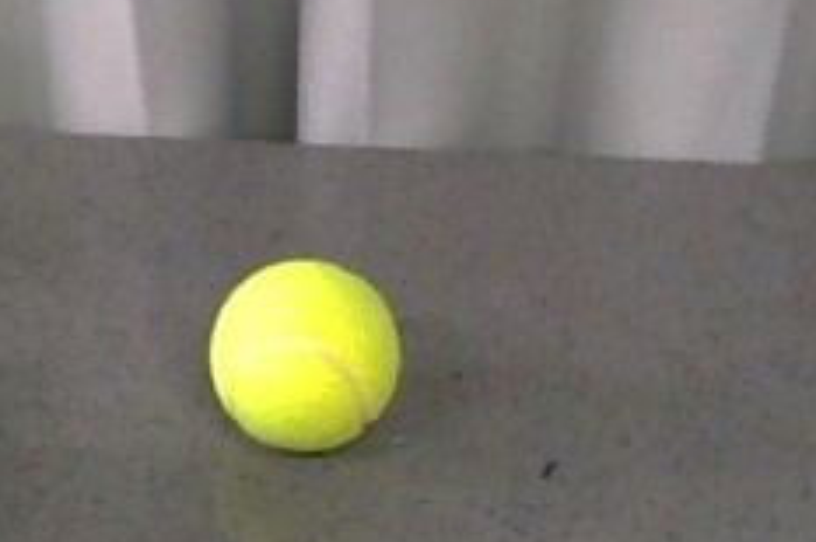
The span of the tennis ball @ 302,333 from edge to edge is 7 cm.
